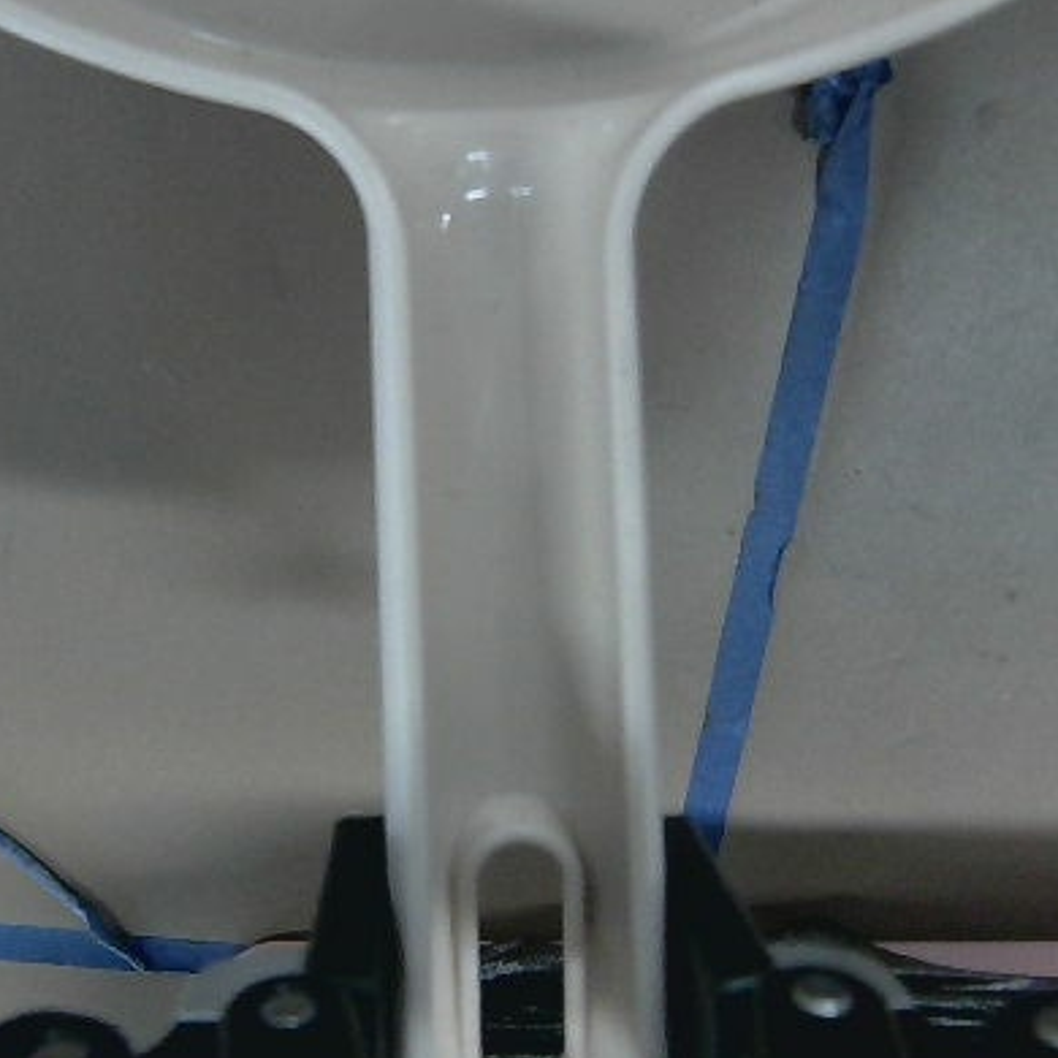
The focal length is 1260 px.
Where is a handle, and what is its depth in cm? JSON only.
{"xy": [519, 676], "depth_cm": 14.8}
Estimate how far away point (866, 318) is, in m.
0.24
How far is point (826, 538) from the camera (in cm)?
25.5
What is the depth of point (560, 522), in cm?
14.9
